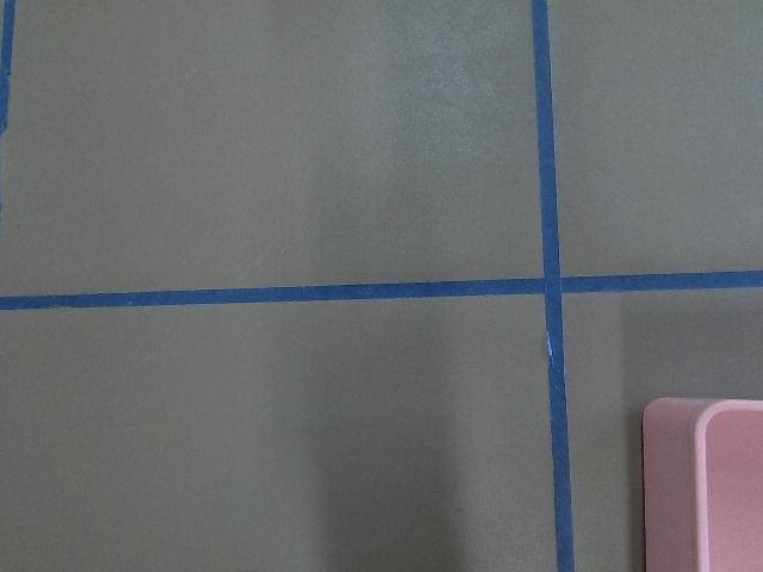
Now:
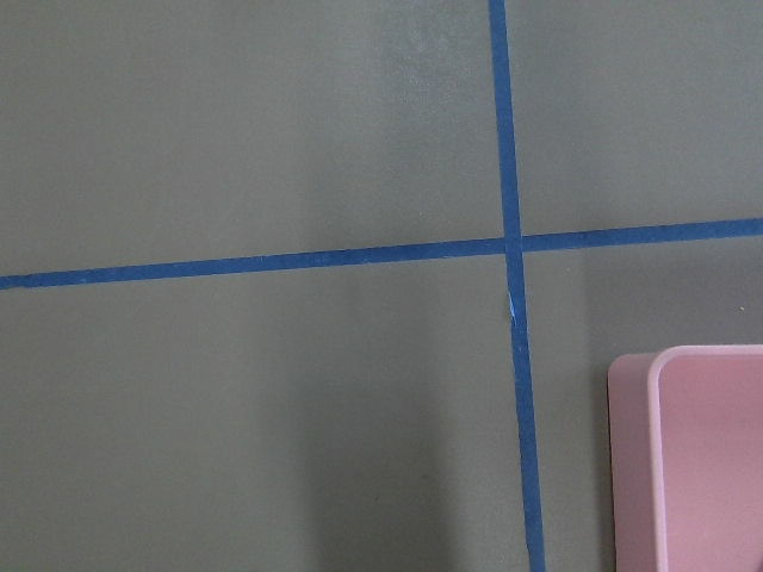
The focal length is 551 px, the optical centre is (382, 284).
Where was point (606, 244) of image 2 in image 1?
[643, 289]
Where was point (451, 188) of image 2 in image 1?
[492, 228]
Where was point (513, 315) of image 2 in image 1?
[550, 354]
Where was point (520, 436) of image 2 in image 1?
[554, 474]
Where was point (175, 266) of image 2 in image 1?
[220, 292]
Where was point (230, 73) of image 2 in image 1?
[281, 108]
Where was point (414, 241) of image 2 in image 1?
[455, 278]
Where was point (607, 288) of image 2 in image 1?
[644, 332]
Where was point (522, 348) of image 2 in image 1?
[559, 387]
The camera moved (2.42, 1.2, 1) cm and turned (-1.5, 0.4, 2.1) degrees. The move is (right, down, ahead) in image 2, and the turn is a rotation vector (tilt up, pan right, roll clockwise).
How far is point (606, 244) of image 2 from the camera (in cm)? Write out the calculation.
In image 1: (643, 289)
Lens distortion: small
Corrected for the turn = (643, 289) rotated by (1.5, -0.4, -2.1) degrees = (638, 265)
Disparity in x = 638 - 606 = 32 px
Pixels from centre = 638 - 382 = 256 px
Depth = (focal length × move right - pixels from centre × move ahead) / disparity = (551 × 2.42 - 256 × 1) / 32 = (1333.42 - 256) / 32 = 1077.42 / 32 = 33.7 cm
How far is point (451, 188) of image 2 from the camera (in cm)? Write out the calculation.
In image 1: (492, 228)
Lens distortion: small
Corrected for the turn = (492, 228) rotated by (1.5, -0.4, -2.1) degrees = (486, 210)
Disparity in x = 486 - 451 = 35 px
Pixels from centre = 486 - 382 = 104 px
Depth = (focal length × move right - pixels from centre × move ahead) / disparity = (551 × 2.42 - 104 × 1) / 35 = (1333.42 - 104) / 35 = 1229.42 / 35 = 35.1 cm
